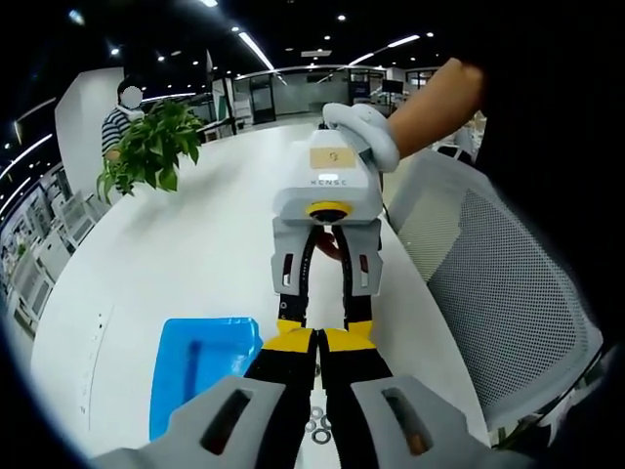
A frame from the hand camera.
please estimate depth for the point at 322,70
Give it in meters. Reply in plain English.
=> That's 4.496 m.
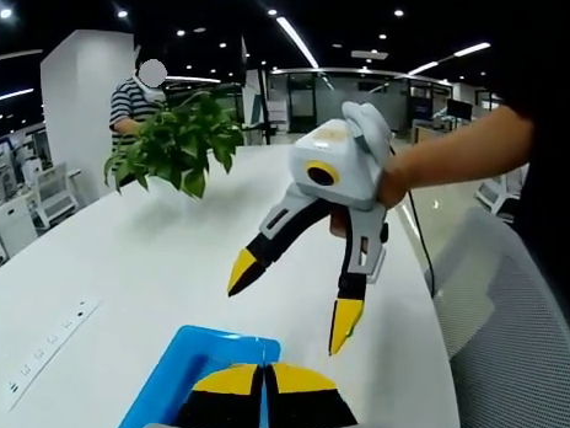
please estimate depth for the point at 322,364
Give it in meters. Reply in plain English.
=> That's 0.276 m.
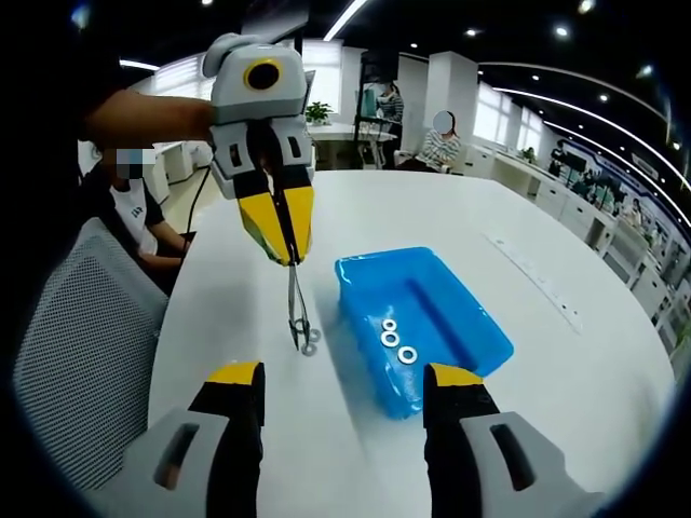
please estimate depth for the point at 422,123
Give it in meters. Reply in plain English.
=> That's 3.699 m.
